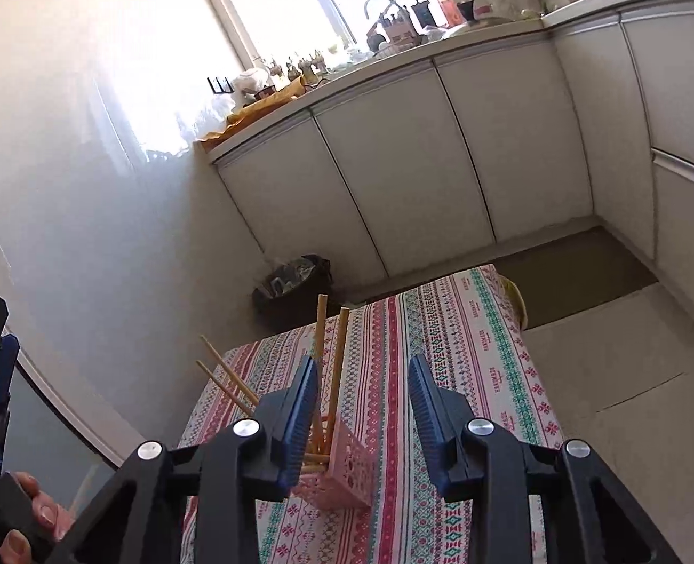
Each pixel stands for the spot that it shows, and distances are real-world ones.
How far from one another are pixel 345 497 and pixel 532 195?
1022 mm

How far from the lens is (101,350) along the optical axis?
20.63 inches

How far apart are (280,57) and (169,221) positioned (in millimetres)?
1071

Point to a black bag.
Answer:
[292, 285]

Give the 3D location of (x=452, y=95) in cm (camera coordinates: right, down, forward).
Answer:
(30.3, -54.9, 82.0)

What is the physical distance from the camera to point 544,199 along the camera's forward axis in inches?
36.56

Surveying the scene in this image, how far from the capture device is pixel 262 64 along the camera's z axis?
135.4cm

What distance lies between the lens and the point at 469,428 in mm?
69

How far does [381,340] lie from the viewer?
0.533m

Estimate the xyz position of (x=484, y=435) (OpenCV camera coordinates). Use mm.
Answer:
(32, 36, 67)

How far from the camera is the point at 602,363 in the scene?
1.885 ft

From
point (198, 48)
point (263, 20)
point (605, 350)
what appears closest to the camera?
point (605, 350)

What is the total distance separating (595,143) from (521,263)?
490 mm

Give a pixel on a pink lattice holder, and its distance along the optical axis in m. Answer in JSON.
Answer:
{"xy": [343, 471], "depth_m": 0.277}

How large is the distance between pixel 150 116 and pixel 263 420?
1.076 meters

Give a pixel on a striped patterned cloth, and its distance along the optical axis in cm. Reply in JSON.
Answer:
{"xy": [455, 359], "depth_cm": 42.6}

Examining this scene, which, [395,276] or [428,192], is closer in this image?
[428,192]

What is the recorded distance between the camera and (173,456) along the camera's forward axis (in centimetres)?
6.7

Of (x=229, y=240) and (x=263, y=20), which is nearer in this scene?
(x=229, y=240)

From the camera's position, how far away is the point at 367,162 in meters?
0.975
